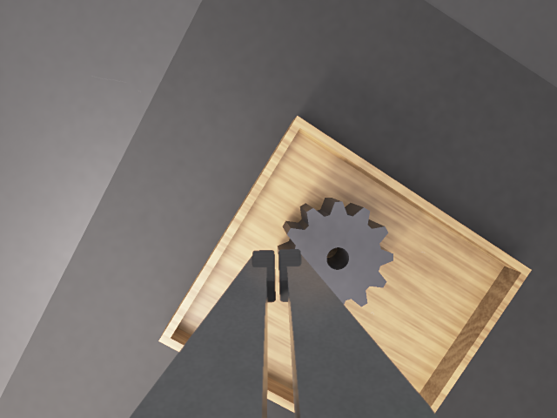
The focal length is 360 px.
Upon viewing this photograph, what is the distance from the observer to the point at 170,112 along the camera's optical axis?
165 millimetres

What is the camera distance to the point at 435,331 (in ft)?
0.608

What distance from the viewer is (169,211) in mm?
170

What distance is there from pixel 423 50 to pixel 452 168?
0.189ft

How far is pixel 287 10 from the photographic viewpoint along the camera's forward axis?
6.45 inches

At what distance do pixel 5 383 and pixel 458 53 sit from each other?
0.266m

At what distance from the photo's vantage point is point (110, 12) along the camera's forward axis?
0.158 metres

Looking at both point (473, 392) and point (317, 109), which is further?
point (473, 392)

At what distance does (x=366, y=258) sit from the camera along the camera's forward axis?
156 millimetres

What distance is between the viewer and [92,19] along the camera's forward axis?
0.158 m

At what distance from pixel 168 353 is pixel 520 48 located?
22.5 centimetres

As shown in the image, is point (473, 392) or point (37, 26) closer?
point (37, 26)

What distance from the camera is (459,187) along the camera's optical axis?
0.592 ft

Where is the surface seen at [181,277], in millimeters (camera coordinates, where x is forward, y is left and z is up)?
(174, 46, -33)

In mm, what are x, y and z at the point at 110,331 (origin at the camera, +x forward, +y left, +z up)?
(174, 80, -58)

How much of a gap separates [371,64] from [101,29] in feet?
0.398
